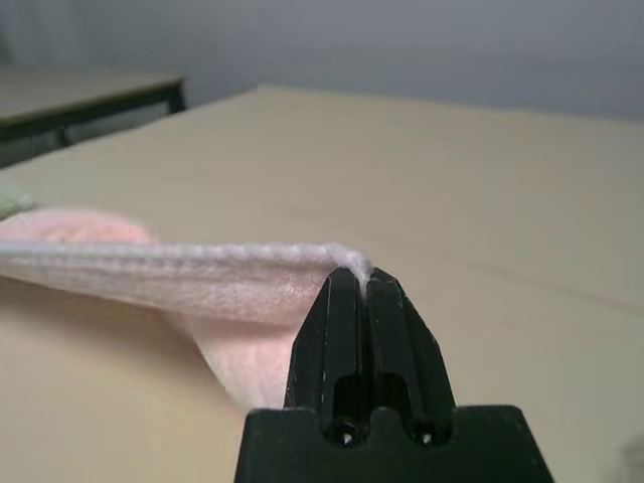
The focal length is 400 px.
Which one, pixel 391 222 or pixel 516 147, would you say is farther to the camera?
pixel 516 147

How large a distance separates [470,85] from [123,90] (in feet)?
3.54

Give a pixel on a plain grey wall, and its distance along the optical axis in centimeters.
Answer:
(423, 45), 111.2 centimeters

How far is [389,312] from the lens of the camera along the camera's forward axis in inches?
3.87

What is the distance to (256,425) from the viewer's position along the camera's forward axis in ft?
0.21

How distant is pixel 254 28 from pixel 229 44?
136mm

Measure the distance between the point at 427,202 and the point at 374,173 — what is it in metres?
0.13

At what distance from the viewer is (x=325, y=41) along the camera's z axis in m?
1.27

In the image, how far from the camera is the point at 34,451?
23.9 centimetres

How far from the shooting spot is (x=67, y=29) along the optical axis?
199.3cm

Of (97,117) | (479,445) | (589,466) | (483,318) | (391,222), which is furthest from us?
(97,117)

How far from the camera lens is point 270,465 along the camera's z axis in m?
0.06

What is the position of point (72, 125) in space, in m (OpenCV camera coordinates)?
(-0.731, -0.350, 1.184)

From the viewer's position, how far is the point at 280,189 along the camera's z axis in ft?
1.93

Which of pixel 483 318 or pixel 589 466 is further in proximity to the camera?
pixel 483 318

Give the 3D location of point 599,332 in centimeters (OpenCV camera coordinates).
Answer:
(23.0, 7.4, 32.3)

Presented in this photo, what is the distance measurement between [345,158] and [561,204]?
0.34m

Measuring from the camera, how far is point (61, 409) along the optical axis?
0.865 feet
